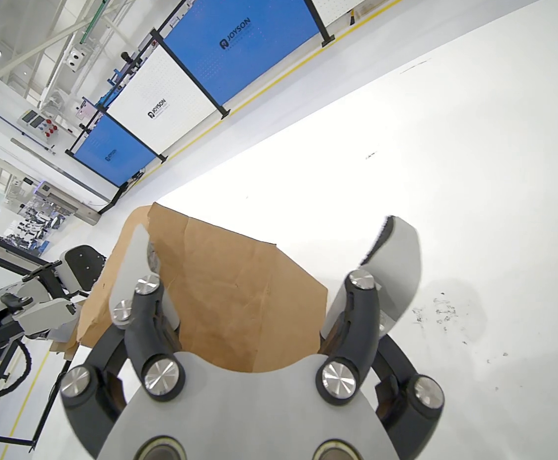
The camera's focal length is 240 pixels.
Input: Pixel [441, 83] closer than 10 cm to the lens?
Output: No
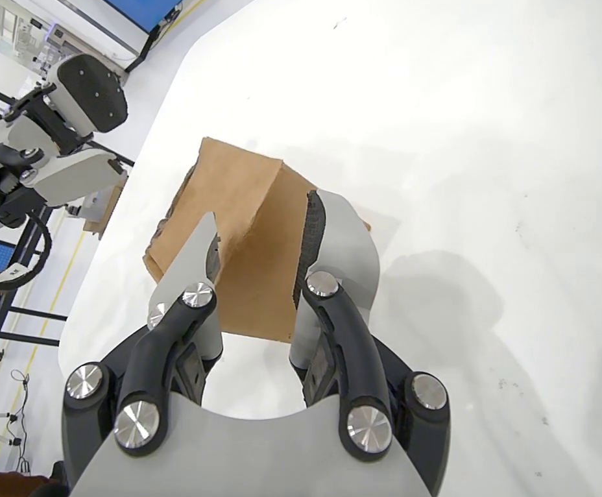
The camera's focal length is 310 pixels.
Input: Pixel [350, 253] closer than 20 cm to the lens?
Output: Yes
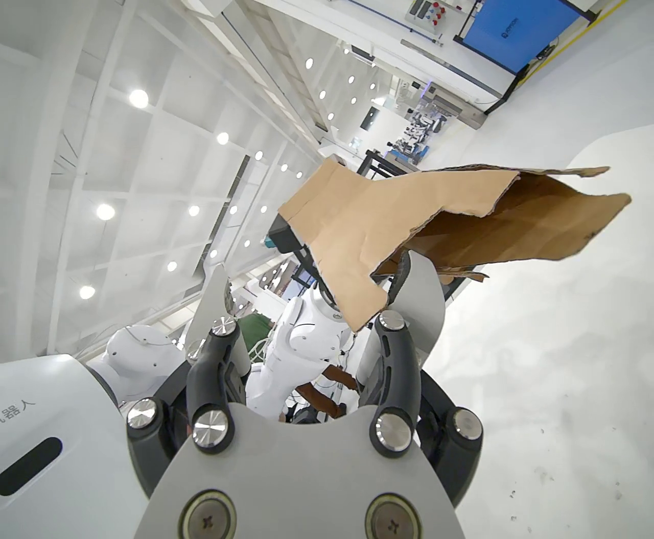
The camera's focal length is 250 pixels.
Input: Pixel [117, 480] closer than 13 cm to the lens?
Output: No
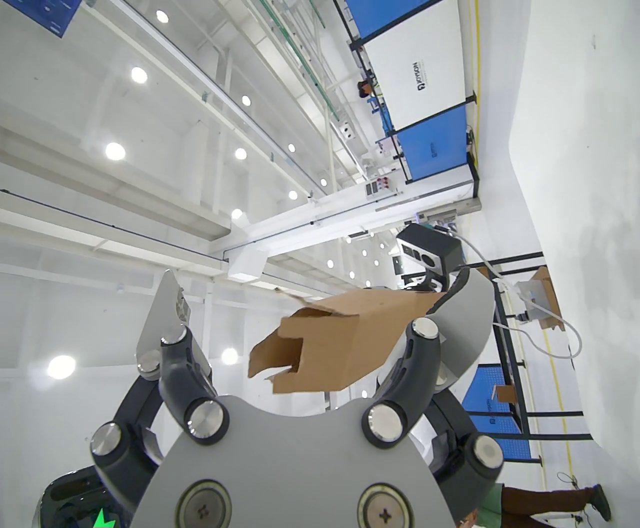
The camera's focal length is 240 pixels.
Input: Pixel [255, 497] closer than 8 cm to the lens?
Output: Yes
